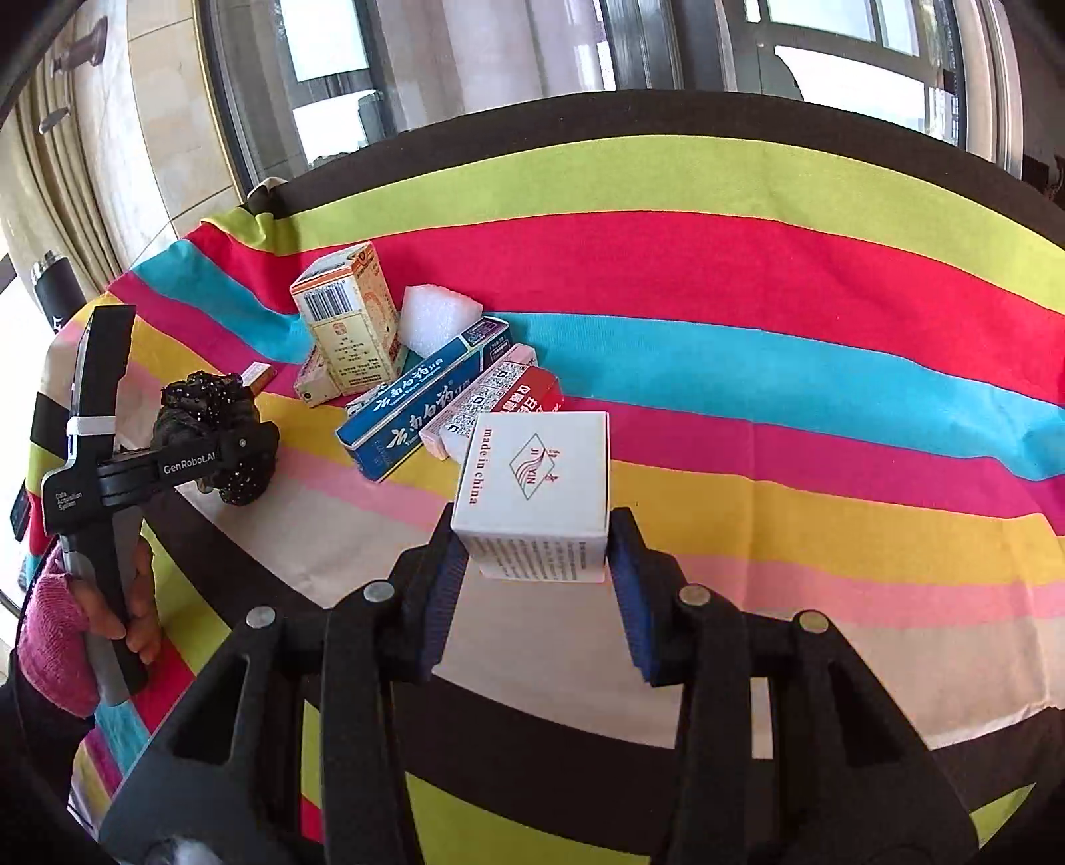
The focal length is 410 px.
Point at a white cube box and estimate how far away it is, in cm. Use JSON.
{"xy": [534, 482], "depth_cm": 11.1}
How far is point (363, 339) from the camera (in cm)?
26.9
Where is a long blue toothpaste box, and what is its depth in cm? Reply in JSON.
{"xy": [379, 436], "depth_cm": 21.3}
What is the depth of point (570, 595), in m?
0.15
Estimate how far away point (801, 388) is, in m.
0.20
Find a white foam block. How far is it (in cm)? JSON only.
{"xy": [438, 313], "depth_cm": 27.5}
